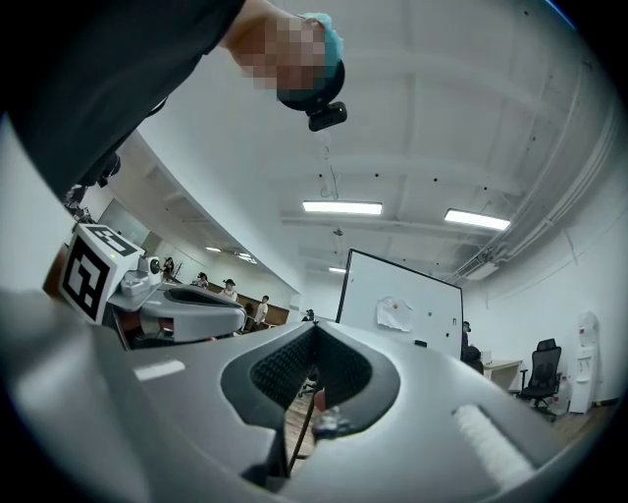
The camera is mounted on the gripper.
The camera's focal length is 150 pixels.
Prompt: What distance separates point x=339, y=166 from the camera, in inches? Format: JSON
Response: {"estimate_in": 94.4}

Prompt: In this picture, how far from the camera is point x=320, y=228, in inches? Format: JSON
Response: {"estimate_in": 152.3}

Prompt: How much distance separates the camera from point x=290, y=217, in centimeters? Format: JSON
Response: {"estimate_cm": 376.6}

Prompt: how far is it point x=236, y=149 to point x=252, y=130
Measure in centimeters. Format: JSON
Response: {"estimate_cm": 52.0}

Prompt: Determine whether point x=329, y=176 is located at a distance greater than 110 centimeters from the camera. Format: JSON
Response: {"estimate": true}

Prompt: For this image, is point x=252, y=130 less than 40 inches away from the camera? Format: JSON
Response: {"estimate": false}

